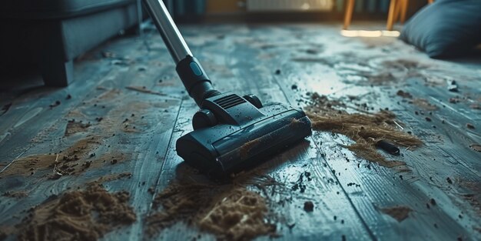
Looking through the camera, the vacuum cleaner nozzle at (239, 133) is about 1065 millimetres away.
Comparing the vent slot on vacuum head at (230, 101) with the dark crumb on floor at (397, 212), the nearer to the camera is the dark crumb on floor.
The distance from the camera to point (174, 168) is 1085 millimetres.
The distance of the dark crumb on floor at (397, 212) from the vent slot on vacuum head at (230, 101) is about 362 millimetres.
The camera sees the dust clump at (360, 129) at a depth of 1240 millimetres.
